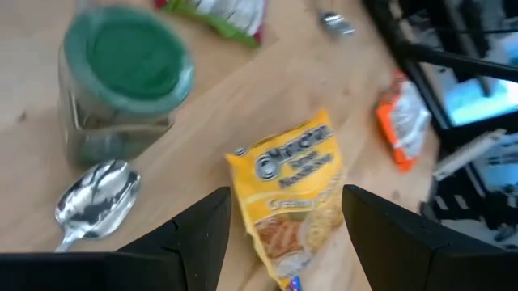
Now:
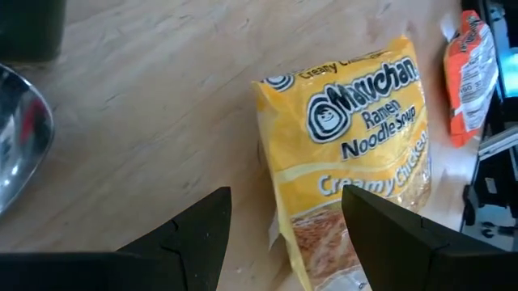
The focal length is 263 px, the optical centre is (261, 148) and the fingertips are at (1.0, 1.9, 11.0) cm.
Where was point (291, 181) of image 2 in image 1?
[252, 202]
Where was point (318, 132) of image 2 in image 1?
[263, 175]
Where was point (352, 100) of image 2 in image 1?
[284, 155]
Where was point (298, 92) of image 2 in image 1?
[250, 156]
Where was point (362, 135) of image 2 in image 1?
[291, 174]
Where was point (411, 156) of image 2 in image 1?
[329, 183]
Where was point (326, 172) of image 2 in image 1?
[272, 196]
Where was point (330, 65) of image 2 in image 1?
[270, 137]
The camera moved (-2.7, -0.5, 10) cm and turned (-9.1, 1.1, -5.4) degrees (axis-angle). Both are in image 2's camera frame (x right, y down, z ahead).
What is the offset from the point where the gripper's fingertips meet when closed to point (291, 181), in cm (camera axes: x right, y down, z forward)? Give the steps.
Match in image 1: (252, 202)
Lens distortion: small
With the camera's turn undone = (252, 202) rotated by (9.1, -1.1, 5.4) degrees = (244, 158)
Parallax in x = 244 - 291 = -47 px
Pixels from centre = 244 - 261 = -17 px
Depth = (focal length × move right - pixels from centre × move ahead) / parallax = (263 × (-2.7) - (-17) × 10) / (-47) = (-710.1 - (-170)) / (-47) = -540.1 / (-47) = 11.5 cm
Right of the camera = (x - centre x) × depth / focal length = (291 - 261) × 11.5 / 263 = 1.3 cm
Down from the camera = (y - centre y) × depth / focal length = (181 - 148) × 11.5 / 263 = 1.4 cm
From the fingertips = (right, down, depth) - fingertips = (1.3, 1.4, 11.5) - (1.0, 1.9, 11.0) = (0.3, -0.5, 0.5) cm
Is that point where the fingertips would close? maybe
